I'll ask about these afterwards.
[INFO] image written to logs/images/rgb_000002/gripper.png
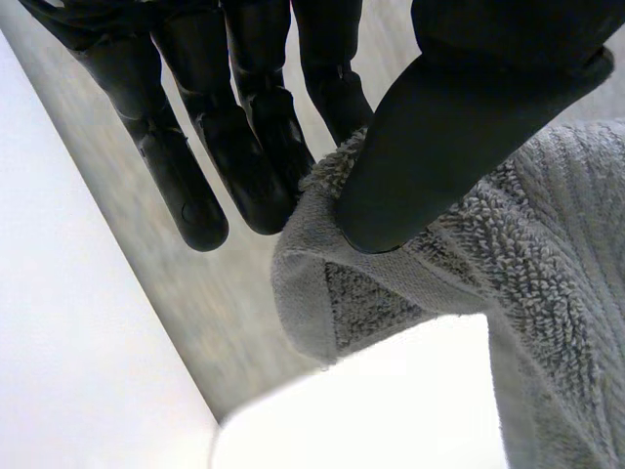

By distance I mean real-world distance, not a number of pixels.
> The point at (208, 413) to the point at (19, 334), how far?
Roughly 38.7 cm
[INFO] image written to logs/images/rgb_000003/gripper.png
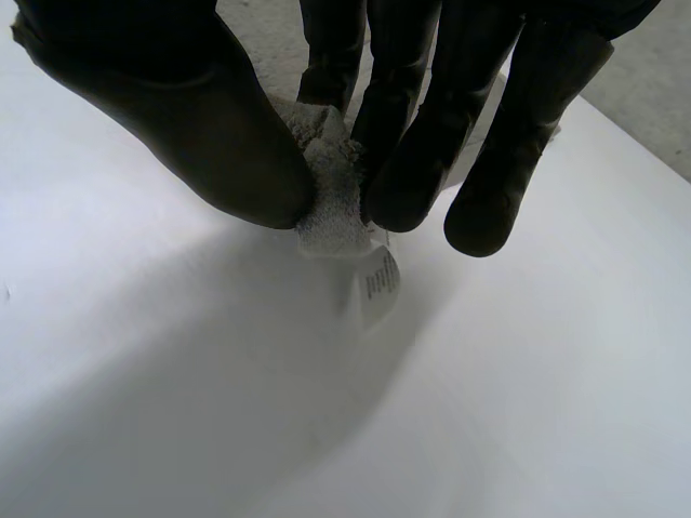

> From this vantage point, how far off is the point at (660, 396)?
Roughly 22.4 cm
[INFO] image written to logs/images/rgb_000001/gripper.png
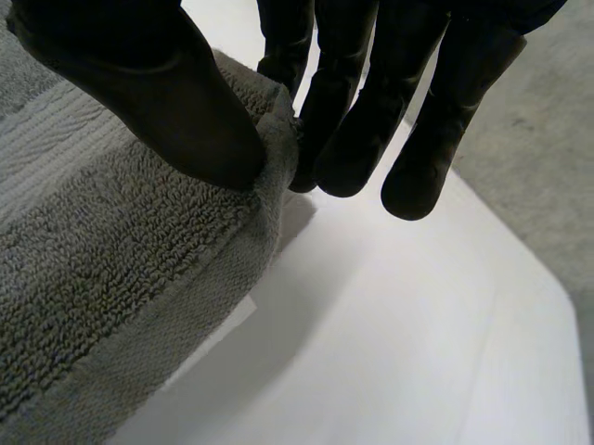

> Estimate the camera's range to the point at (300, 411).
Roughly 17.4 cm
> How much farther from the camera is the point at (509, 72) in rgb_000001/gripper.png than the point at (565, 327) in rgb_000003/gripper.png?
26.0 cm
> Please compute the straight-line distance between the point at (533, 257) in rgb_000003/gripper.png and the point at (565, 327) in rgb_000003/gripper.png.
Roughly 4.6 cm
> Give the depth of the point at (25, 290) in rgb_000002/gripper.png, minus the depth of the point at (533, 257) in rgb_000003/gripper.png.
17.5 cm
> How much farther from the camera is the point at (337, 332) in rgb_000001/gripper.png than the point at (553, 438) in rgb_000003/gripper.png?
3.8 cm
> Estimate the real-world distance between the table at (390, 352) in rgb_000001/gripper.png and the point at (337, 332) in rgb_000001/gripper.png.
Roughly 4.3 cm
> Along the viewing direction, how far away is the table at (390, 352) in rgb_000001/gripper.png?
Roughly 23.1 cm
